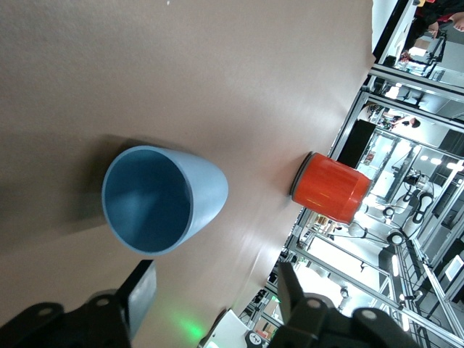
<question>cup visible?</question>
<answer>yes</answer>
